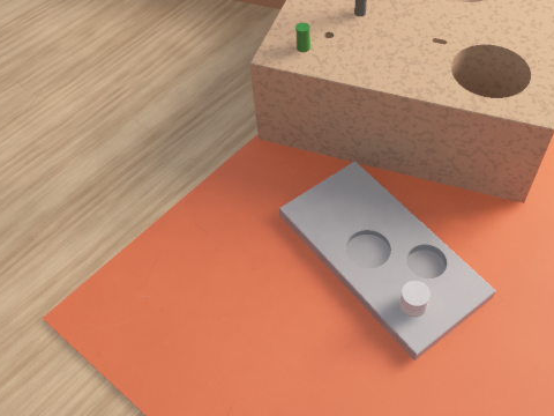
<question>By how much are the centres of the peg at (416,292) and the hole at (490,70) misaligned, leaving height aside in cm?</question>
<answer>roughly 13.2cm</answer>
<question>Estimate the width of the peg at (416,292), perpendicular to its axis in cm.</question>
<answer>roughly 1.5cm</answer>
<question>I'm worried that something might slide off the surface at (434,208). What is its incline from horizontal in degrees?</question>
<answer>roughly 0°</answer>
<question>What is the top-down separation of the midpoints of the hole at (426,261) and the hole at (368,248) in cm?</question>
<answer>roughly 3.4cm</answer>
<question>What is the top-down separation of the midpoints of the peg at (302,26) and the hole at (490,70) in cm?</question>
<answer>roughly 11.2cm</answer>
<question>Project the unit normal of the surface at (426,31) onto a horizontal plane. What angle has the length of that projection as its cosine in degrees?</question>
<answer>roughly 90°</answer>
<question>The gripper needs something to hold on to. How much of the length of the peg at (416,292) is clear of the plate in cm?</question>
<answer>roughly 1.3cm</answer>
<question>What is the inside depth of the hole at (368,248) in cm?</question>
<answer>roughly 0.5cm</answer>
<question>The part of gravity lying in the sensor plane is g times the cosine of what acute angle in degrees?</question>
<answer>roughly 54°</answer>
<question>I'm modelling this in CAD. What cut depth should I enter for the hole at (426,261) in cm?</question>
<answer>roughly 0.6cm</answer>
